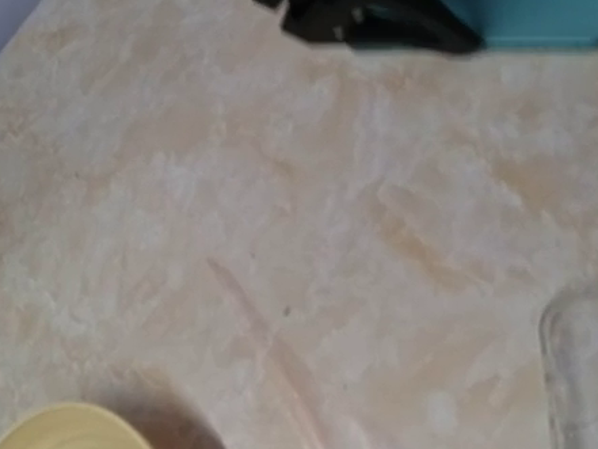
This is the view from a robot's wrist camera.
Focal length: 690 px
Query: camera distance: the spot at pixel (118, 143) less than the spot at pixel (297, 410)?
Result: No.
Query: From the camera, how far is the spot at pixel (115, 187)? I need it in centimeters. Just the number.
Result: 44.0
Query: How far are the spot at pixel (115, 187) and the spot at pixel (472, 37) from each other? I need it in centimeters. Just the number.
Result: 24.7
Query: which one closer to camera, the spot at pixel (174, 42) or the spot at pixel (472, 37)?
Result: spot at pixel (472, 37)
Query: Who's farther from the camera here, the spot at pixel (362, 246) or the spot at pixel (595, 155)?
Result: spot at pixel (362, 246)
